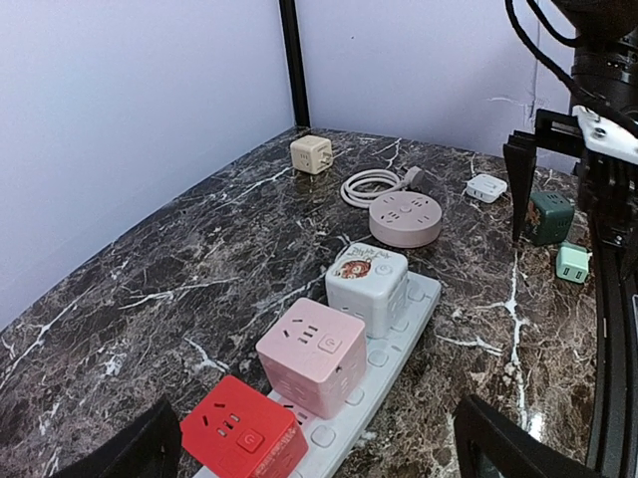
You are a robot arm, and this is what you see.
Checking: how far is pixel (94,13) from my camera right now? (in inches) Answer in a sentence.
Measured from the camera, pixel (94,13) is 15.9 inches away.
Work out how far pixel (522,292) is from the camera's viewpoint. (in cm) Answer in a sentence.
The camera sees pixel (522,292) at a depth of 34.2 centimetres.
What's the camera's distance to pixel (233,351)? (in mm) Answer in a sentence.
The camera sees pixel (233,351) at a depth of 333 millimetres.
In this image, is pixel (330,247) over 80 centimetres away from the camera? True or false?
false
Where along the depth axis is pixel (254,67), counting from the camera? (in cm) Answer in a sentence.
The estimated depth of pixel (254,67) from the camera is 74.9 centimetres.
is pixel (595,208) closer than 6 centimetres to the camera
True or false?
false
